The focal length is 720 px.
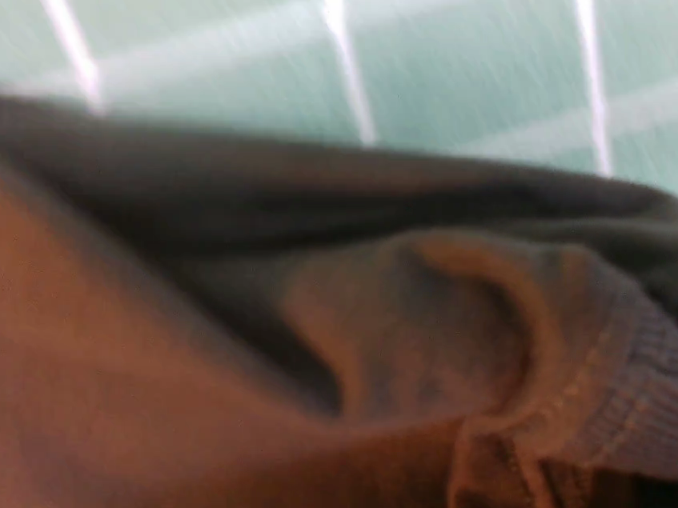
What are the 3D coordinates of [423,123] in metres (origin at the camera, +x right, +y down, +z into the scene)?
(0.015, -0.024, 0.134)

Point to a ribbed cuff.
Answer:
(663, 396)

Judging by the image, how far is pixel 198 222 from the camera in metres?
0.135

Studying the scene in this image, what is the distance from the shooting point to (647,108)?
0.431 ft

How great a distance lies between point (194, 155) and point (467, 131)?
5.0 cm

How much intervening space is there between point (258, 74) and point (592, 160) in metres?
0.064

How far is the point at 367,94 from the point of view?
0.132 m

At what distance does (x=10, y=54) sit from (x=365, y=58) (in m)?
0.060

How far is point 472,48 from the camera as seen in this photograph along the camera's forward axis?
12.8 centimetres

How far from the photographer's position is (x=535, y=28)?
0.127 meters

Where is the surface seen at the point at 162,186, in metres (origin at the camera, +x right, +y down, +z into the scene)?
(-0.031, -0.012, 0.134)

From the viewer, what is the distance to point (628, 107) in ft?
0.431

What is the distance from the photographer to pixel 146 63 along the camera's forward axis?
0.429ft

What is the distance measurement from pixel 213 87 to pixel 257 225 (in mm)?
25

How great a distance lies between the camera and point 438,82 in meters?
0.131
